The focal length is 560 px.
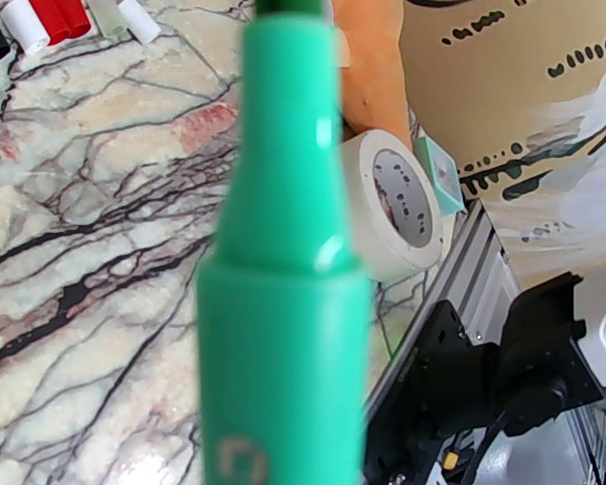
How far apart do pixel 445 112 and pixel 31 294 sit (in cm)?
53.2

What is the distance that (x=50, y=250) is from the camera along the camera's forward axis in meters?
0.231

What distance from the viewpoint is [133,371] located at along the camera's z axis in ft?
0.798

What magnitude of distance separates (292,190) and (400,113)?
42.8 centimetres

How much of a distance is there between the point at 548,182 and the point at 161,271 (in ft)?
1.645

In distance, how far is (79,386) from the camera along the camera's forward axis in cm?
22.0

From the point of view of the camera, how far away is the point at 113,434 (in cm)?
22.3

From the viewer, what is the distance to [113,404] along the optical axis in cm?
22.9

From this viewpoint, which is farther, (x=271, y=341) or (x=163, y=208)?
(x=163, y=208)

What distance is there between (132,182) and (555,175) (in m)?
0.506

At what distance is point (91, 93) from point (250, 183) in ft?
0.887

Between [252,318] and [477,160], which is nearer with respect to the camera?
[252,318]

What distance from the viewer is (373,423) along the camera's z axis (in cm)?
35.7

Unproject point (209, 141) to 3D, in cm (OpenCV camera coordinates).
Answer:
(-5.6, -6.2, 33.3)

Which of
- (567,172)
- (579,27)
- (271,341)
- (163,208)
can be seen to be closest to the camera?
(271,341)

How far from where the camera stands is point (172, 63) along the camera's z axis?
1.088 ft

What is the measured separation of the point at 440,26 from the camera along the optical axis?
0.584m

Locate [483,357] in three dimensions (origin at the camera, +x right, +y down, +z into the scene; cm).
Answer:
(12.9, 7.9, 37.2)

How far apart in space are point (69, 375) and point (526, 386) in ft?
0.887

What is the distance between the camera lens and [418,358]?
1.351 ft

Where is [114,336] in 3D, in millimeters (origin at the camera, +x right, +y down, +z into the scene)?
(-87, 42, 242)

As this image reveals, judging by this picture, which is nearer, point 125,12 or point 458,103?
point 125,12

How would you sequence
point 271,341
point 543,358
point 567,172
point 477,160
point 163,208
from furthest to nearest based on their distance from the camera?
point 477,160
point 567,172
point 543,358
point 163,208
point 271,341
